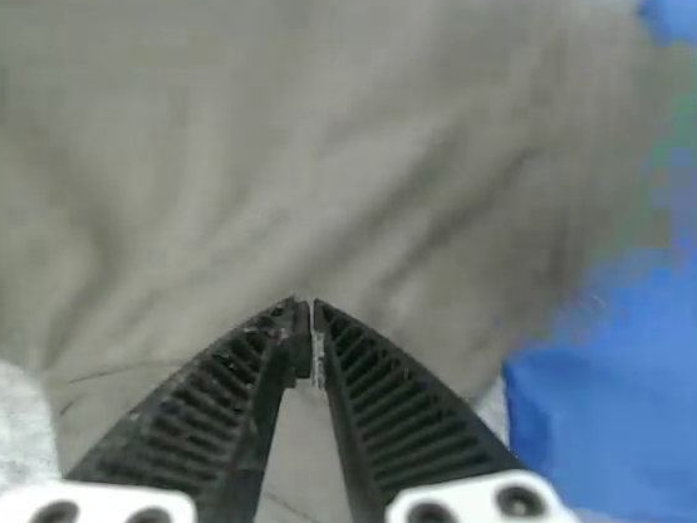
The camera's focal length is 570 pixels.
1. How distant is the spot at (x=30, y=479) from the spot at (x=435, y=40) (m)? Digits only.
0.22
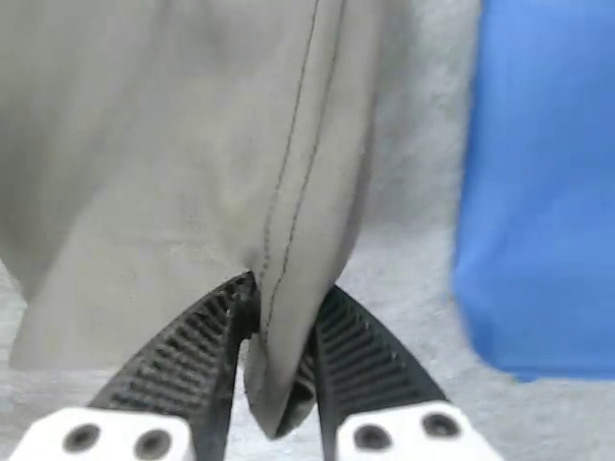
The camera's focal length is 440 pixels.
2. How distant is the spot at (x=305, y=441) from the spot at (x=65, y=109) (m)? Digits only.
0.20
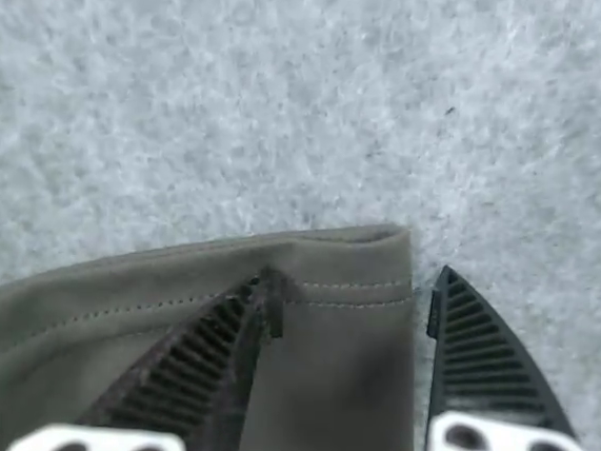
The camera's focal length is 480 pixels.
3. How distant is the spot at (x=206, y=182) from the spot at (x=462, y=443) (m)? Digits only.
0.07
